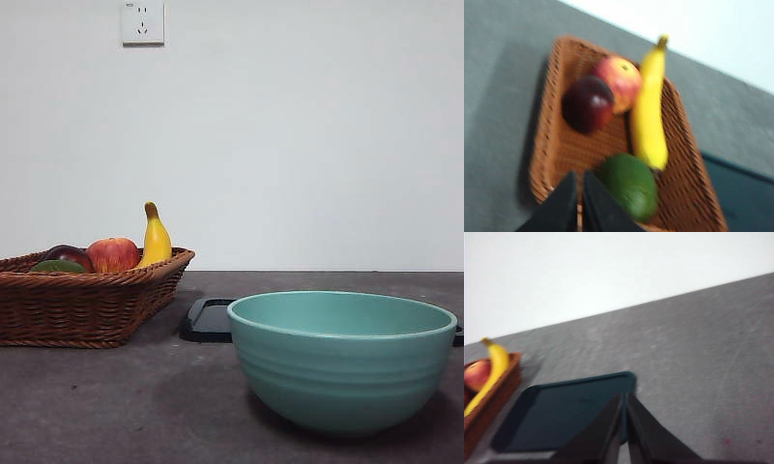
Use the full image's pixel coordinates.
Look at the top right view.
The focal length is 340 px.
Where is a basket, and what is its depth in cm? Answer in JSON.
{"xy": [548, 135], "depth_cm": 30.7}
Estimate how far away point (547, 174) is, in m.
0.28
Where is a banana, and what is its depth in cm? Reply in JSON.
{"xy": [649, 106], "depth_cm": 43.9}
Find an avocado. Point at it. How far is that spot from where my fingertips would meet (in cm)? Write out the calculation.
Where the fingertips would meet: pixel (582, 180), depth ≈ 12.3 cm
Avocado: pixel (632, 186), depth ≈ 30.7 cm
Ahead = object depth − fingertip depth = 30.7 − 12.3 = 18.4 cm
Right of the fingertips ≈ 4.6 cm
Down from the fingertips ≈ 4.9 cm
Distance = √(ahead² + right² + down²) = √(18.4² + 4.6² + 4.9²) = 19.6 cm
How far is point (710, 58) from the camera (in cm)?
81.9
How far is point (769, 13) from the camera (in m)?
0.75
